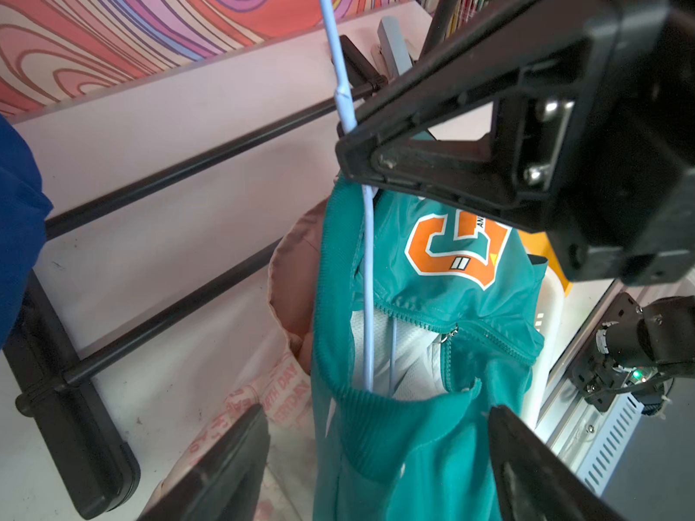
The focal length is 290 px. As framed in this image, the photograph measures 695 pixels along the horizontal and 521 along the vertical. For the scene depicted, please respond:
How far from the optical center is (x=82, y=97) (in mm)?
474

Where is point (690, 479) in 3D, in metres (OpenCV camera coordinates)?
(0.491, 0.294, 0.373)

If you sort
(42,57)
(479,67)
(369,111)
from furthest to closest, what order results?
(42,57)
(369,111)
(479,67)

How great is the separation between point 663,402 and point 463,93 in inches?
24.06

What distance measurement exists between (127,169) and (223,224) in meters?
0.149

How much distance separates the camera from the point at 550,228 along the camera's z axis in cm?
10.1

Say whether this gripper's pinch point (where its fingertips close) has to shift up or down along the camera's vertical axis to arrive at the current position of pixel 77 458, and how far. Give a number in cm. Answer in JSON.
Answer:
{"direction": "down", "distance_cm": 11.4}

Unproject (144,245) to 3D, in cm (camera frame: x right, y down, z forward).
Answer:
(-25.2, -1.8, 39.4)

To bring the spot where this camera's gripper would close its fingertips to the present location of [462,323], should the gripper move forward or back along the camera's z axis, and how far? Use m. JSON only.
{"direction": "forward", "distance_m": 0.144}

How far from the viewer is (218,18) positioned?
20.02 inches

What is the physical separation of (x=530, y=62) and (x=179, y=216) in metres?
0.433

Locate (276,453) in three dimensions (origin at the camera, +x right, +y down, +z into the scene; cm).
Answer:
(-4.8, 12.5, 21.0)

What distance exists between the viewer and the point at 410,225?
233 mm

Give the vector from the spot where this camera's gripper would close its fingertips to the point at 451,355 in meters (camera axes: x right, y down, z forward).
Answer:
(0.078, 0.024, 0.139)

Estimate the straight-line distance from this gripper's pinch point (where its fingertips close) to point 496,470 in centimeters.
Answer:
3.8

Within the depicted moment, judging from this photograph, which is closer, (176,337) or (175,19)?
(176,337)

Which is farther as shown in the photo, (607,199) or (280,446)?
(280,446)

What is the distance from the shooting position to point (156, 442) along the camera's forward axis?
12.88 inches

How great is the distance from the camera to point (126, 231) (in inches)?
15.59

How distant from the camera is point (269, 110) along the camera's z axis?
19.60 inches

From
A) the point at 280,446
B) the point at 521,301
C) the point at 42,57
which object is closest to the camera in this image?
the point at 280,446

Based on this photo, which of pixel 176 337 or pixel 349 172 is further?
pixel 176 337

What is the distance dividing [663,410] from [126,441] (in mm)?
715

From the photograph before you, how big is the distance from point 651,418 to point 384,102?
0.600 m

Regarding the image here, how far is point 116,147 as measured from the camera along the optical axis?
437 mm

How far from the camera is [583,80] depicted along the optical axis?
2.70 inches

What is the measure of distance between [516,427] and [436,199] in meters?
0.076
